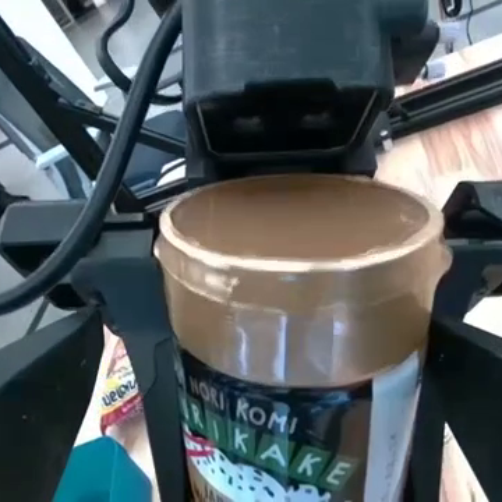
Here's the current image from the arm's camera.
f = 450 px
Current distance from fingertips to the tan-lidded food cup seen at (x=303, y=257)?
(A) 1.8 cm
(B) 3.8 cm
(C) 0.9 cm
B
